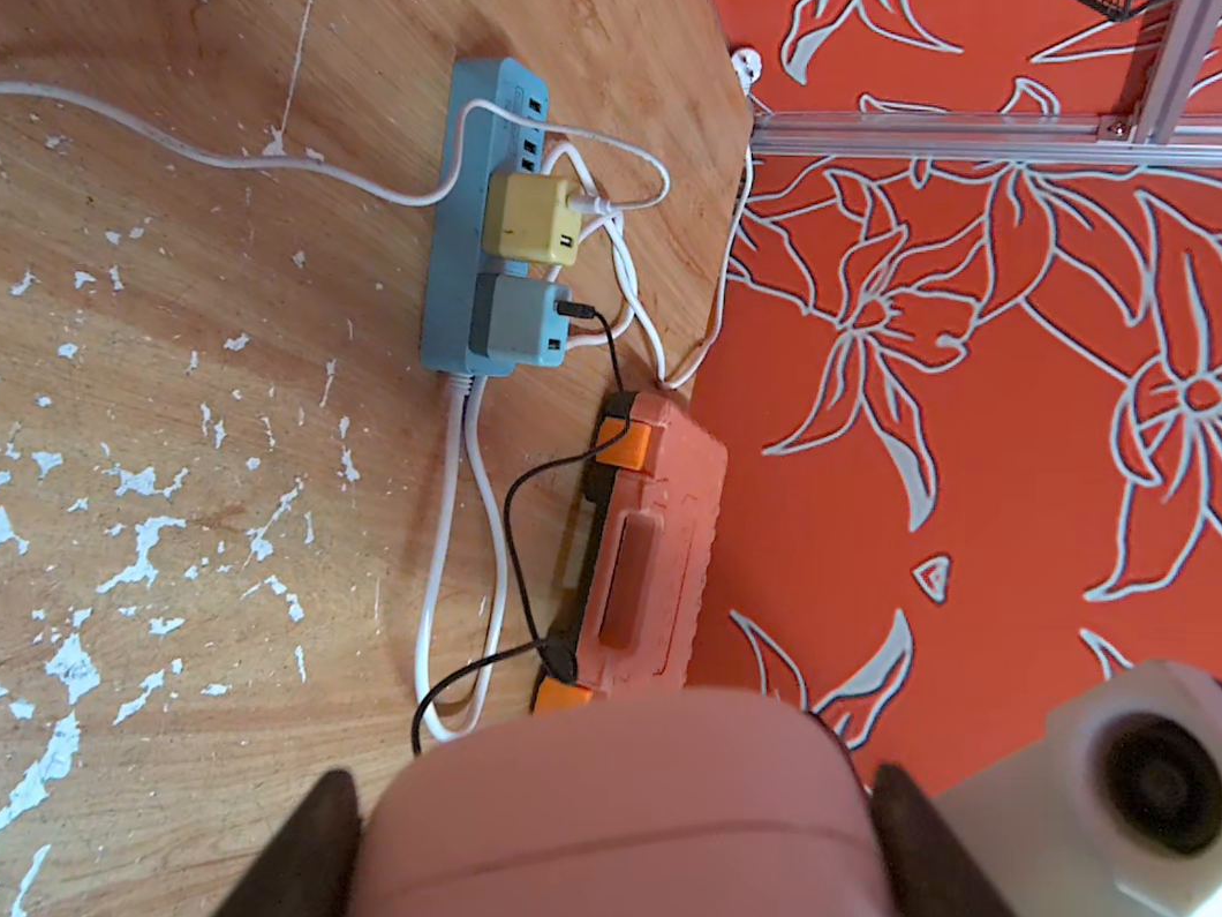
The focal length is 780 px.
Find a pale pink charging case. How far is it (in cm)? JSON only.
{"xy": [623, 908], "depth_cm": 6.6}
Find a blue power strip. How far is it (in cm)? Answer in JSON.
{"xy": [507, 82], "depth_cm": 41.0}
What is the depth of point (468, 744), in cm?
7.8
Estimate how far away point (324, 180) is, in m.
0.349
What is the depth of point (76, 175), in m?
0.256
